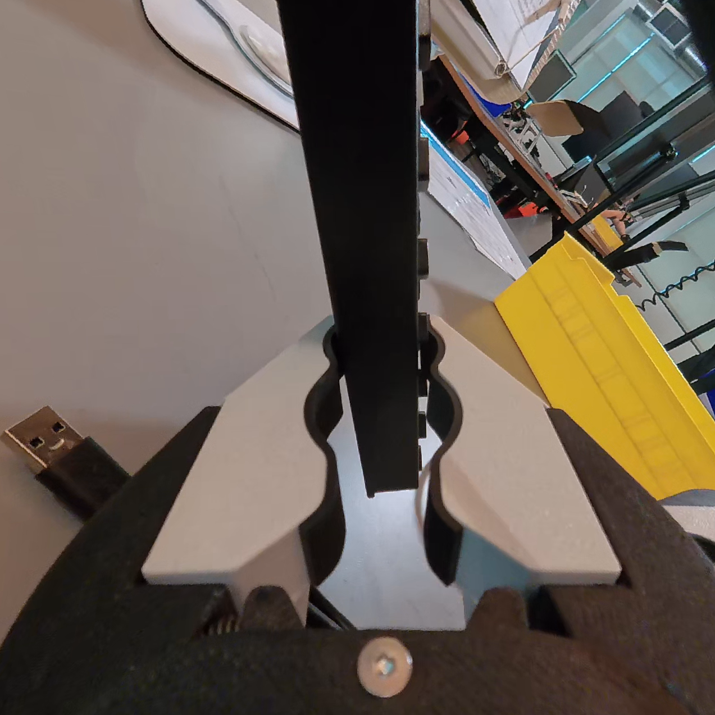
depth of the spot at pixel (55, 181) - 0.18 meters
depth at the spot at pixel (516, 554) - 0.06 meters
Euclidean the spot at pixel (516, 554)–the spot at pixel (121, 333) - 0.15 meters
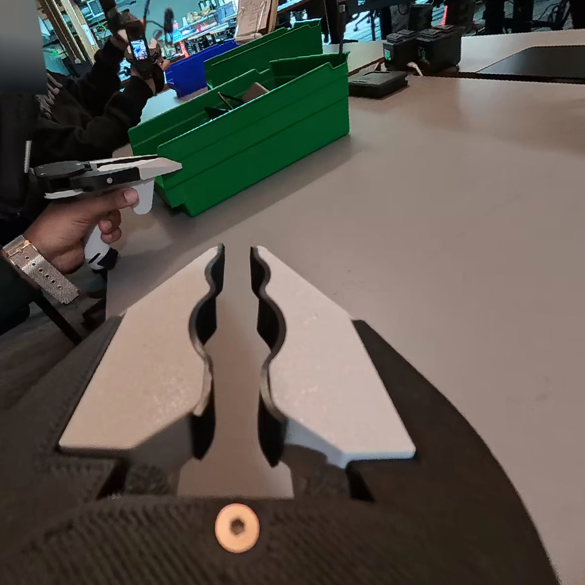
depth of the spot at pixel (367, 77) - 0.65 meters
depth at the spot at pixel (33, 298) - 0.36 meters
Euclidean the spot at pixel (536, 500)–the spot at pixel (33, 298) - 0.44 meters
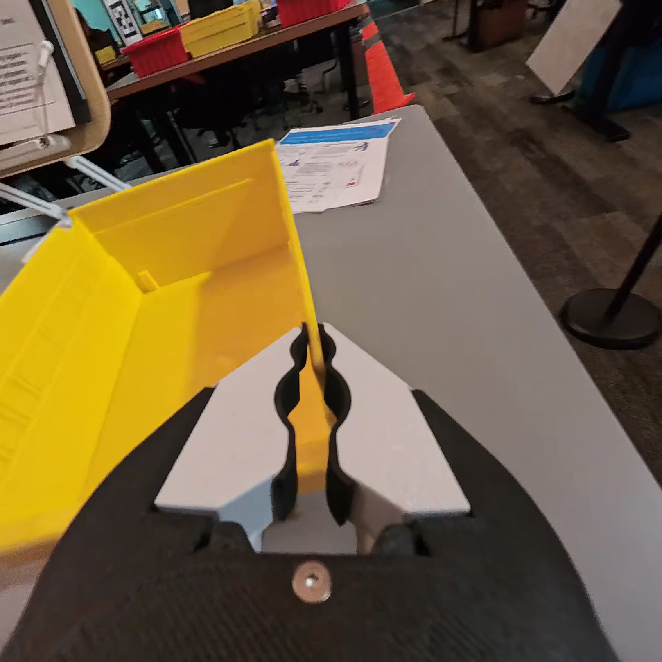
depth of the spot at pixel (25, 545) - 0.14 meters
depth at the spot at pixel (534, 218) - 1.52 meters
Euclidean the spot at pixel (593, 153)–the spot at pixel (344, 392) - 2.29 meters
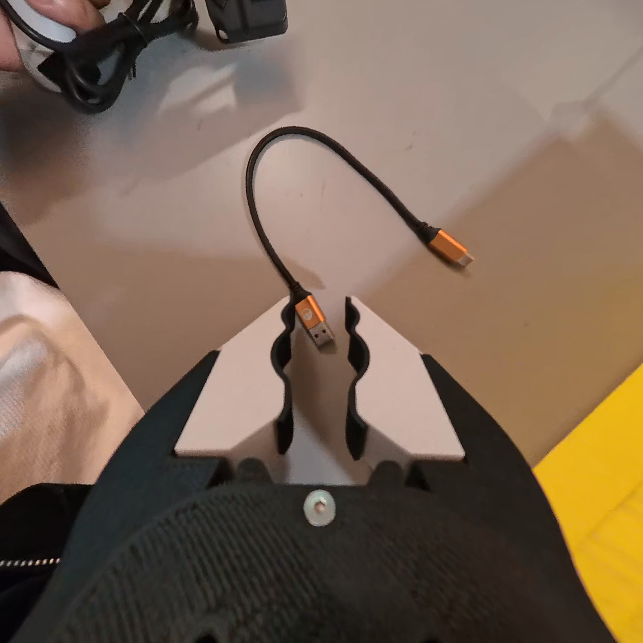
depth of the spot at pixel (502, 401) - 0.16 meters
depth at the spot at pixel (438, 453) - 0.06 meters
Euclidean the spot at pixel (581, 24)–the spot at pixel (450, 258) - 0.20 meters
